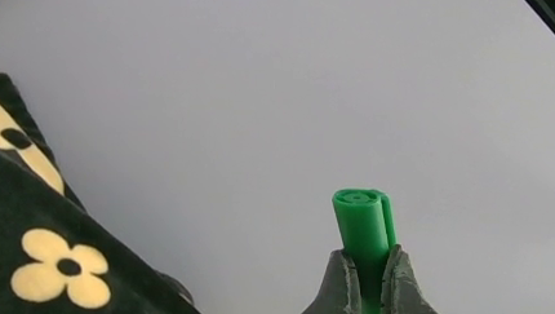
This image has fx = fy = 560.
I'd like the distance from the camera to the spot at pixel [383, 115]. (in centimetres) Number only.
81.2
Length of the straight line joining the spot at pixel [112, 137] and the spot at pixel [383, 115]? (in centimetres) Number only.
38.4
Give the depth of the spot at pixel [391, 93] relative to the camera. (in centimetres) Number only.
81.5
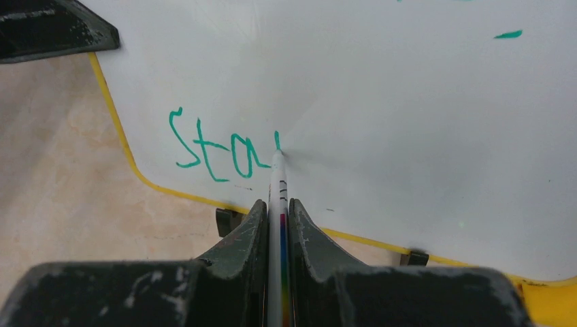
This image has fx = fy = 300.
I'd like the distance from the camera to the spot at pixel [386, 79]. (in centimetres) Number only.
15.7
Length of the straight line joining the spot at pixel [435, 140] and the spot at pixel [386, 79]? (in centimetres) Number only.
4.8
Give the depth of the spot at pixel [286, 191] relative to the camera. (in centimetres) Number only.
15.4
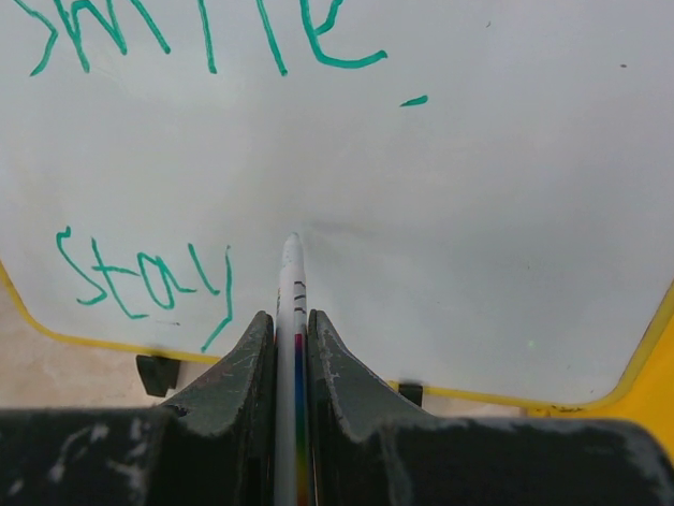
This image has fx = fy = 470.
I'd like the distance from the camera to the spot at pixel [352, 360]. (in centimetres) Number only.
10.0
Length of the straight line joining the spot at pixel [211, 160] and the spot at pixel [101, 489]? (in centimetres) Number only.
19.0
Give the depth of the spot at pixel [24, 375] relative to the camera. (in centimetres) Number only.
31.3
